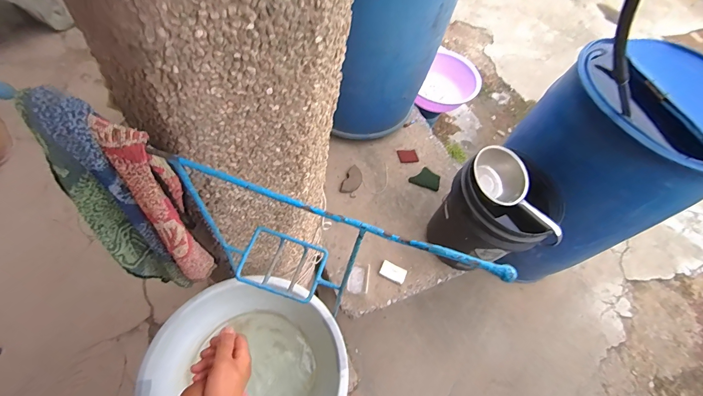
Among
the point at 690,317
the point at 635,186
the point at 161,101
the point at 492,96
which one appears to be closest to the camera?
the point at 161,101

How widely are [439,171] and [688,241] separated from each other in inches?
58.03

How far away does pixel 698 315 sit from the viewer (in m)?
1.553

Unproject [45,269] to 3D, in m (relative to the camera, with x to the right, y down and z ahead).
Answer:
(-1.077, 0.251, 1.191)

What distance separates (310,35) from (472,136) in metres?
1.865

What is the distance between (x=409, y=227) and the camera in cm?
126.9

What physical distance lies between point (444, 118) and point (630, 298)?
129.6 cm

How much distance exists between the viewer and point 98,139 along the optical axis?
1.047 feet

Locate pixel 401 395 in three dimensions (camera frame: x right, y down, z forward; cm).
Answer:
(18.9, 74.1, 127.0)

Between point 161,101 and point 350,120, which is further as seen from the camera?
point 350,120

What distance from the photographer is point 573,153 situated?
1.053 meters

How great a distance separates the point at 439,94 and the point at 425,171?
531mm

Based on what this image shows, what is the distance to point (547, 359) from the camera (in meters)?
1.385

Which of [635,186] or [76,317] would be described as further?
[76,317]

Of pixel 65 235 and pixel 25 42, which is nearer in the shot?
pixel 65 235

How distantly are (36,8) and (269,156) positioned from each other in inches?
74.30

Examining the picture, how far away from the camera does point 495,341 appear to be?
1395 millimetres

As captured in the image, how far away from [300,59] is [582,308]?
1.742 meters

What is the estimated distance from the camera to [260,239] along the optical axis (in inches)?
26.47

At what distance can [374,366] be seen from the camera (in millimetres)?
1316

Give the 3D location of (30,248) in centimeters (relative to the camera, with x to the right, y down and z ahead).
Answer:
(-115.2, 18.2, 121.8)

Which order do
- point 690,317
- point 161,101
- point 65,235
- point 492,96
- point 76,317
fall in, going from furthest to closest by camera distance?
point 492,96 → point 690,317 → point 65,235 → point 76,317 → point 161,101

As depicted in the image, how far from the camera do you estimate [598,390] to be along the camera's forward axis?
1356mm
